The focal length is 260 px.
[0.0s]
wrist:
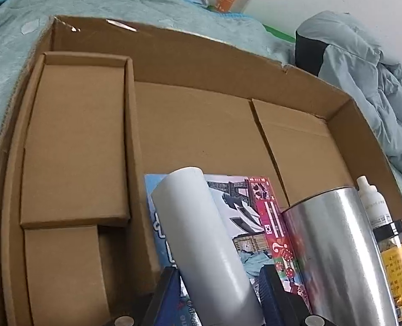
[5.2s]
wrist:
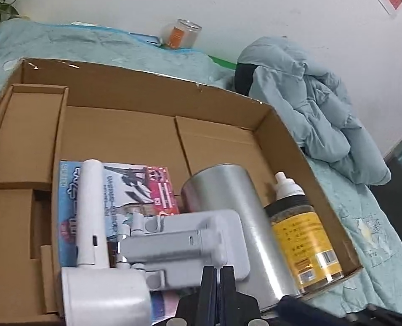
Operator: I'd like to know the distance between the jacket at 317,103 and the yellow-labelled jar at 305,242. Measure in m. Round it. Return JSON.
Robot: {"result_m": 0.49}
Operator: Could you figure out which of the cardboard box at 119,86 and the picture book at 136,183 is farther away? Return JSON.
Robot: {"result": "cardboard box"}
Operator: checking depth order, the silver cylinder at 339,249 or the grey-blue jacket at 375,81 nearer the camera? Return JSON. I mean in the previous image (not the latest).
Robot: {"result": "silver cylinder"}
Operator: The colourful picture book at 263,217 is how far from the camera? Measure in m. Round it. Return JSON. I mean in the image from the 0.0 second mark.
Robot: {"result_m": 0.23}
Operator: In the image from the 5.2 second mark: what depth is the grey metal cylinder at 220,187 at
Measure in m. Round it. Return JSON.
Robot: {"result_m": 0.29}
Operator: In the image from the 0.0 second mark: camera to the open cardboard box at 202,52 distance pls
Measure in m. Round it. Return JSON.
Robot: {"result_m": 0.32}
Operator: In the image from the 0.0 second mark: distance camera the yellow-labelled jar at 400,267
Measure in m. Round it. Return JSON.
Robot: {"result_m": 0.21}
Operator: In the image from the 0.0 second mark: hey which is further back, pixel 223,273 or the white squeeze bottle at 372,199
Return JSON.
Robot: {"result": "white squeeze bottle at 372,199"}
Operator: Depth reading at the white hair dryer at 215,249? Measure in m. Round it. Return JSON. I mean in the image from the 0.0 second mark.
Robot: {"result_m": 0.11}
